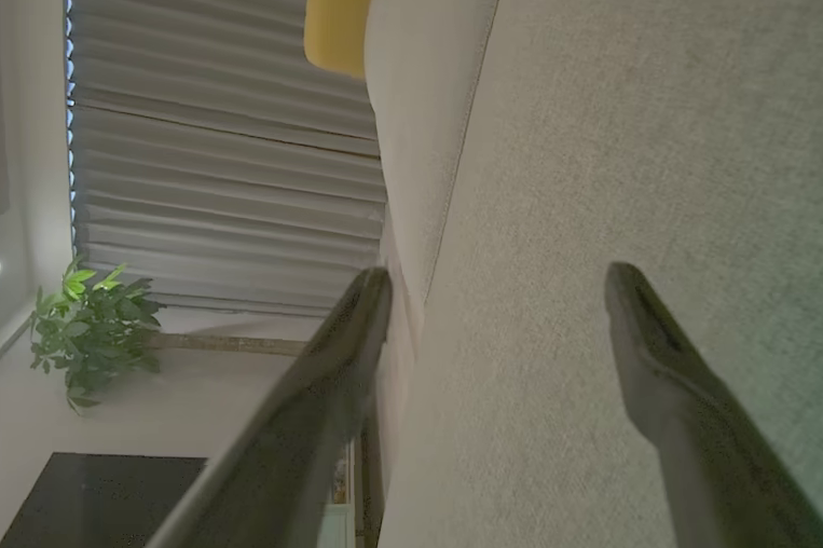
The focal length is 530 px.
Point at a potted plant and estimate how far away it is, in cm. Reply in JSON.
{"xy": [92, 328], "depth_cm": 293.0}
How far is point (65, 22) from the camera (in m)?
3.039
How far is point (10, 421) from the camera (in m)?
2.718
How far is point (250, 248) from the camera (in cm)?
387.3
